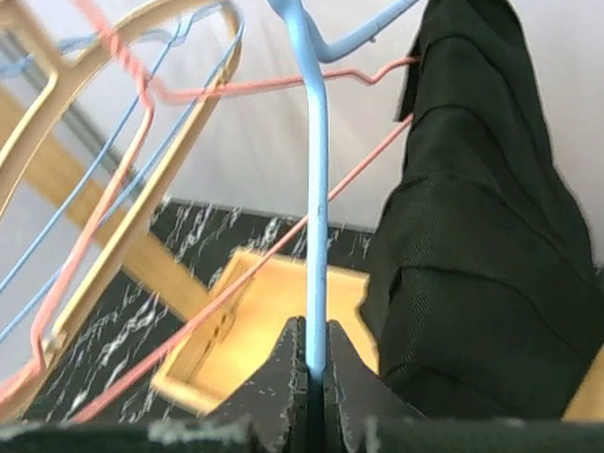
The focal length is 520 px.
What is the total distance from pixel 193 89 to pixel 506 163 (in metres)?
0.55

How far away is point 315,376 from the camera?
0.317 ft

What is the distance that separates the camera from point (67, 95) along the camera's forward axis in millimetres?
345

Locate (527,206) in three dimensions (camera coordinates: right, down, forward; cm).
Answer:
(11.0, -1.0, 24.6)

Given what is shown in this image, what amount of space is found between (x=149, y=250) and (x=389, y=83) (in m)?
0.34

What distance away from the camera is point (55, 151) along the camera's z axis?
520 mm

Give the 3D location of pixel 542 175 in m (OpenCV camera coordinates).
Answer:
(0.124, -0.026, 0.261)

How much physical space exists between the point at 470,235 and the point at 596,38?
30.1cm

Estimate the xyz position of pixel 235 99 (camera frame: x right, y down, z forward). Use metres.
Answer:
(-0.087, -0.167, 0.693)

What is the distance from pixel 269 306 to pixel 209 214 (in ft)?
0.90

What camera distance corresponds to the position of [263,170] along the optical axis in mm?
806

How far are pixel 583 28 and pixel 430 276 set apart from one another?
1.064ft

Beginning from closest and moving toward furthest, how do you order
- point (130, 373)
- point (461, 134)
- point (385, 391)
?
point (385, 391)
point (461, 134)
point (130, 373)

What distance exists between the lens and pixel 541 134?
27.0 cm

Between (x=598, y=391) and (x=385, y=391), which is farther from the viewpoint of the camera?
(x=598, y=391)

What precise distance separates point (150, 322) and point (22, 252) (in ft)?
0.82

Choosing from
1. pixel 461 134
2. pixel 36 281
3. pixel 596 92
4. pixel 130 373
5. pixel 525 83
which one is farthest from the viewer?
pixel 36 281

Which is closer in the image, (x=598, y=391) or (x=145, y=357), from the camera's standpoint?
(x=598, y=391)

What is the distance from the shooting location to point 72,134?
91.7 centimetres

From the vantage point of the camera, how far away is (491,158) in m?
0.25

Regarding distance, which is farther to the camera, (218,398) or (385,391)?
(218,398)

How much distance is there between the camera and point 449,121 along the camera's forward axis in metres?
0.25

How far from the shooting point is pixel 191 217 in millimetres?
981
